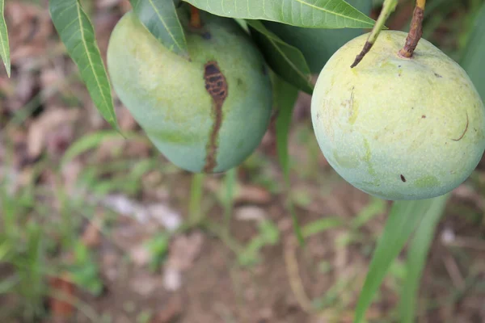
What's the as-the-crow-flies distance from the unripe mango at (193, 91) to the green leaf at (281, 138) (mm)? 88
distance from camera to the spot at (351, 115) (mm)? 331
Is the green leaf at (281, 138) or is the unripe mango at (193, 91) the farther one from the camera? green leaf
How far is the spot at (351, 115) from the spot at (339, 147) (mm)? 17
quick q: the spot at (339, 147) under 800 mm from the cam? Answer yes or no. yes
